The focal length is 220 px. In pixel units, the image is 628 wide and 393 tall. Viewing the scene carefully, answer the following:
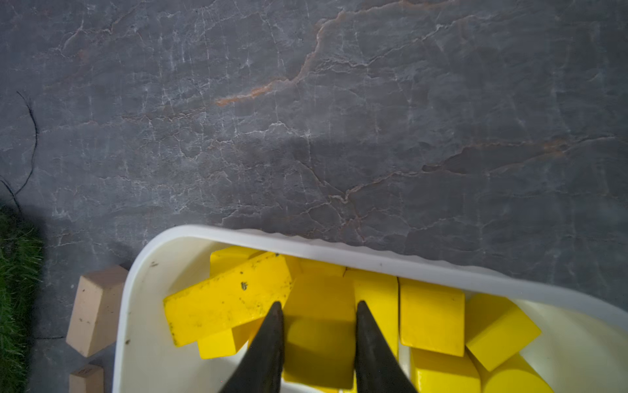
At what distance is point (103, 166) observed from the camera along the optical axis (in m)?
0.225

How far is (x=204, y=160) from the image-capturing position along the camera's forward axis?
7.55 inches

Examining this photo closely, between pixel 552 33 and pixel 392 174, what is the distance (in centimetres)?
11.6

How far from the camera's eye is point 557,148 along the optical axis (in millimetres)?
127

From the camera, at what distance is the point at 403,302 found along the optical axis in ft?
0.377

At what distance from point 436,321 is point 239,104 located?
0.632 ft

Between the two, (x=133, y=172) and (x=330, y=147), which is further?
(x=133, y=172)

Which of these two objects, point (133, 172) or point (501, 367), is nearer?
point (501, 367)

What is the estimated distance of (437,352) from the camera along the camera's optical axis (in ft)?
0.374

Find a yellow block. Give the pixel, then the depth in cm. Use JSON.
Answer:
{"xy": [319, 333], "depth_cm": 8.1}

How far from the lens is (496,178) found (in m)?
0.134

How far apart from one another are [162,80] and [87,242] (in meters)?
0.176

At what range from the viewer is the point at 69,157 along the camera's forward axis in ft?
0.789

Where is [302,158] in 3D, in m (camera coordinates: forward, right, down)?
(0.168, -0.010, -0.024)

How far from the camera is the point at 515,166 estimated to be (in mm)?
132

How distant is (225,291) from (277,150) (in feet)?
0.322

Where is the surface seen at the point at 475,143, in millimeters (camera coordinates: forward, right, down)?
(138, 100, -27)

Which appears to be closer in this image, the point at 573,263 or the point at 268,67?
the point at 573,263
